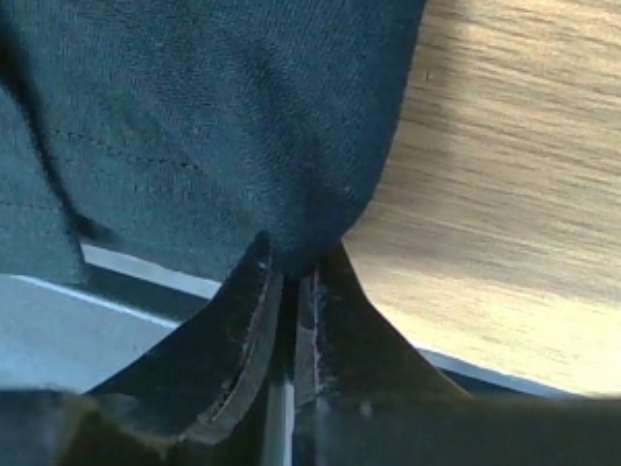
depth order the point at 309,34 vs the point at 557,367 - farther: The point at 557,367.
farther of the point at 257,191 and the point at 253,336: The point at 257,191.
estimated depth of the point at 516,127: 11.2 cm.
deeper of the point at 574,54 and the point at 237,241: The point at 237,241.
